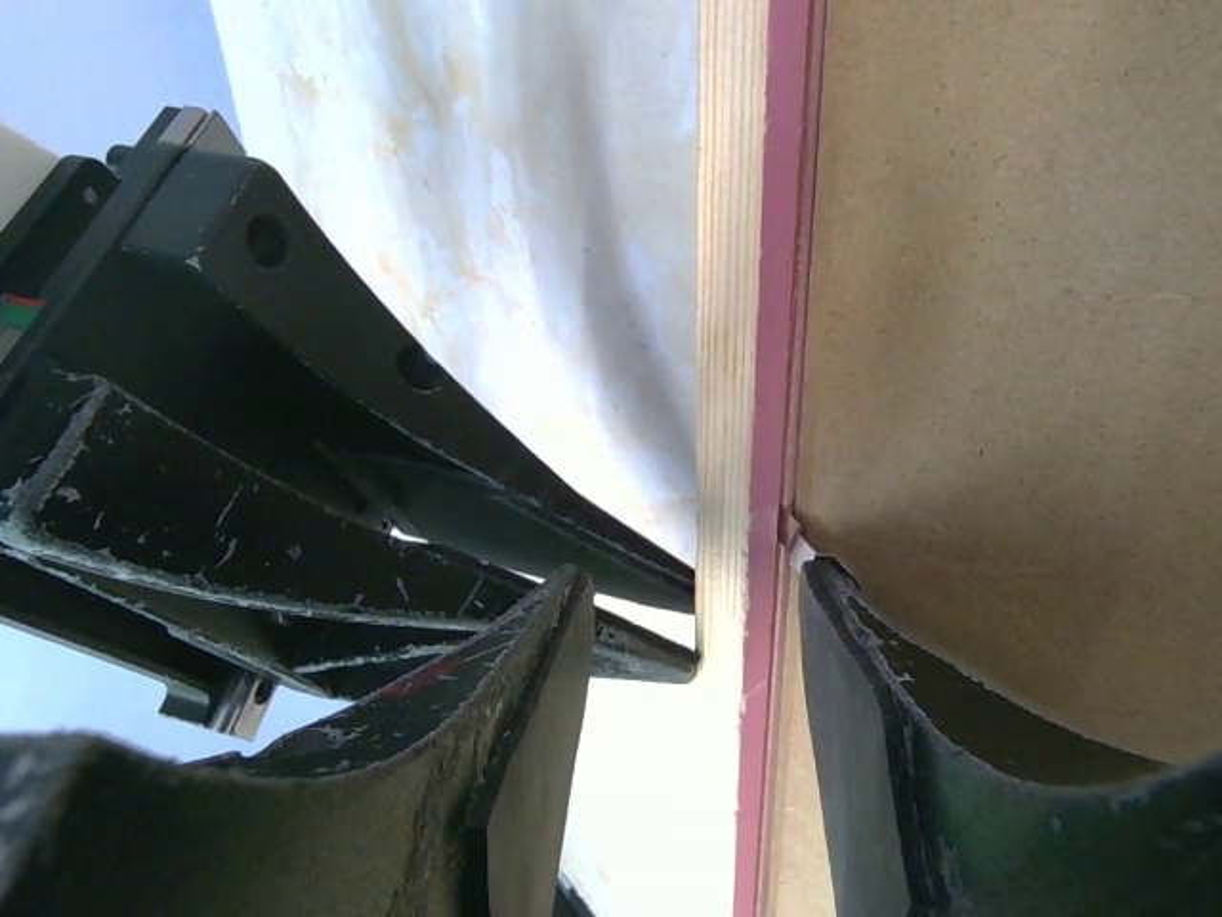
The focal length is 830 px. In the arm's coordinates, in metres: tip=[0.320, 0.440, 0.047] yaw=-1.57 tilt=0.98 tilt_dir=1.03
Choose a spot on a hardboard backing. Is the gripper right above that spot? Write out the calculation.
Hardboard backing: pixel (1165, 469)
Spot straight below the gripper: (739, 560)
Offset right in the image ≈ 0.067 m
Offset up in the image ≈ 0.042 m
Image right, in the arm's axes = (cos(yaw), sin(yaw)) = (cos(-1.57), sin(-1.57)) = (0.001, -1.000)
Image up, in the arm's axes = (-sin(yaw), cos(yaw)) = (1.000, 0.001)
Move = offset right × image right + offset up × image up = 0.067 × (0.001, -1.000) + 0.042 × (1.000, 0.001) = (0.042, -0.067) m
New position = tip + move = (0.320, 0.440) + (0.042, -0.067) = (0.362, 0.373) m
Distance to move = √(0.042² + (-0.067)²) = 0.079 m
Lined up (within 0.02 m)? 0.079 ≥ 0.02, so no
